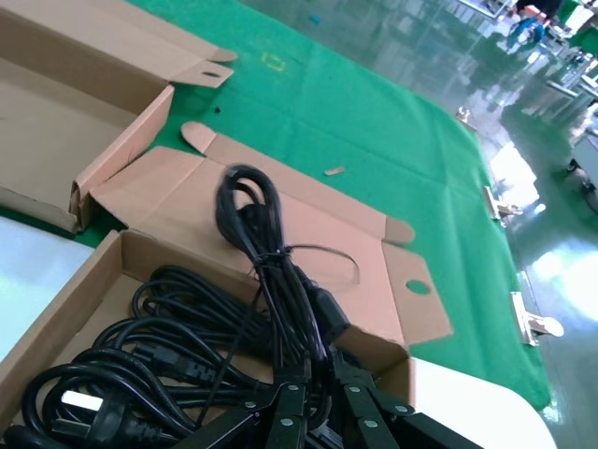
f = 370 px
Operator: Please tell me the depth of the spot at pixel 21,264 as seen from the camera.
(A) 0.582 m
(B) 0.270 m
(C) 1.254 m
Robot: B
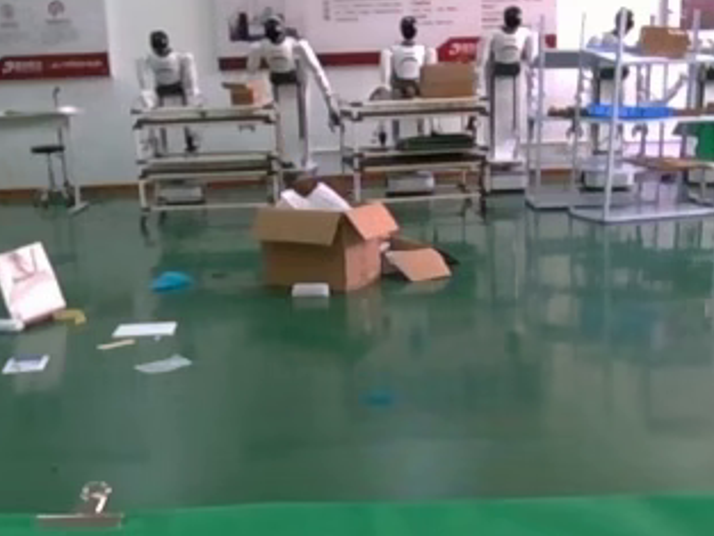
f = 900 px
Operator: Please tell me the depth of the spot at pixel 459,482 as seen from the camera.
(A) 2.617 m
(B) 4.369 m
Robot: A
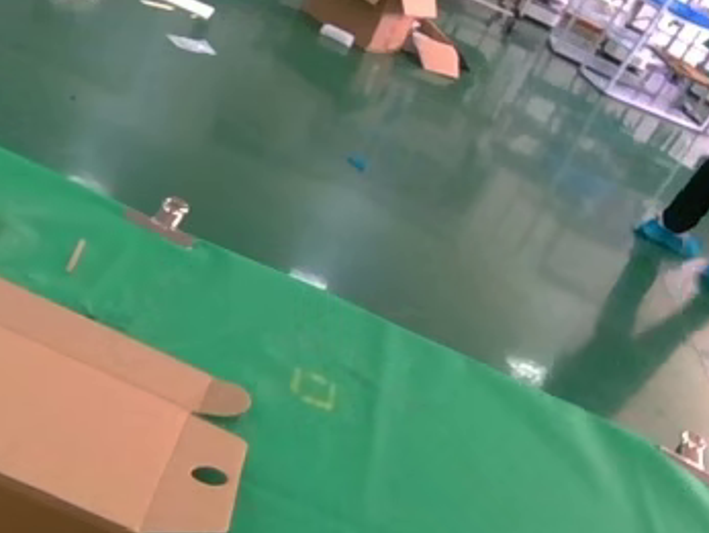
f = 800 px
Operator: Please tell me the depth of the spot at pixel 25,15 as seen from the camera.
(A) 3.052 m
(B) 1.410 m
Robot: A
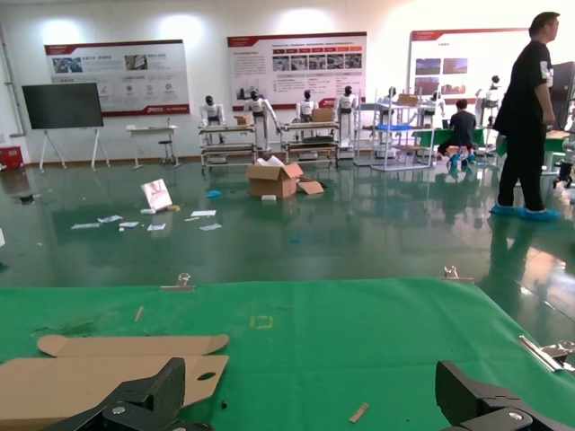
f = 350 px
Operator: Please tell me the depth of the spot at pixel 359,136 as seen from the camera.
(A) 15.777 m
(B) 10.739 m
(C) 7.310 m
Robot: C
